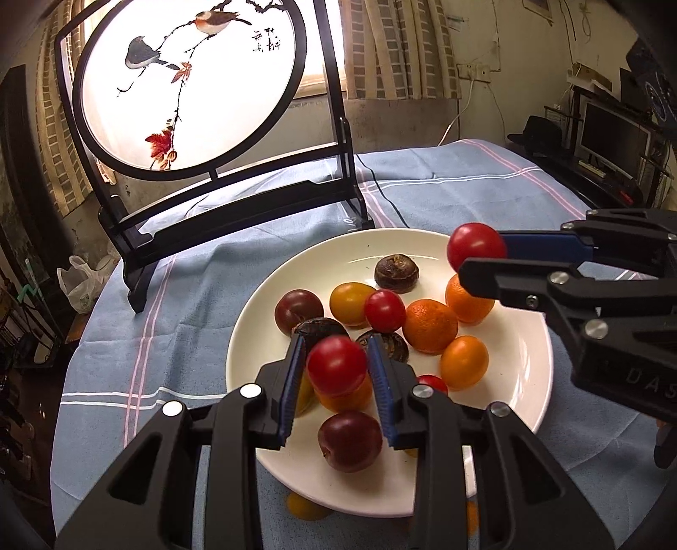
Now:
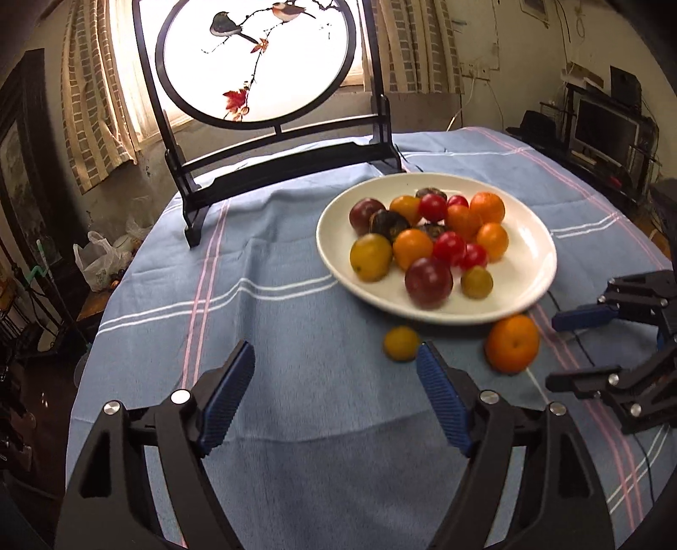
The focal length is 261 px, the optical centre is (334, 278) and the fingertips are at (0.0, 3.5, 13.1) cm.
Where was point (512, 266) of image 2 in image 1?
[488, 391]
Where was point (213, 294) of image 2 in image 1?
[144, 389]
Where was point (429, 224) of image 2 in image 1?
[377, 333]
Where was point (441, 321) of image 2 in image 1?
[352, 512]
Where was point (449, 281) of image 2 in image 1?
[374, 448]
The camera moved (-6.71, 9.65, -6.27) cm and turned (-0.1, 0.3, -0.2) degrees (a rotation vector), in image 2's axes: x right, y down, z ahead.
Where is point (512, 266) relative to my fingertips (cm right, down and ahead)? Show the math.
Match in image 1: (488, 391)
Lens distortion: too large to triangulate
Estimated depth ~ 22.0 cm
Right of the camera ~ 18.1 cm
Down from the camera ~ -1.2 cm
Offset = (right, down, depth) - fingertips = (18.1, -1.2, 22.0) - (0.0, 3.5, 13.1) = (18.1, -4.7, 8.9) cm
Between the fingers? no
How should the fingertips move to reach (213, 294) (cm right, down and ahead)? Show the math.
Match in image 1: (144, 389)
Lens distortion: too large to triangulate
Estimated depth ~ 25.9 cm
Right of the camera ~ -13.0 cm
Down from the camera ~ 1.7 cm
Offset = (right, down, depth) - fingertips = (-13.0, 1.7, 25.9) - (0.0, 3.5, 13.1) = (-13.0, -1.8, 12.8) cm
Between the fingers? no
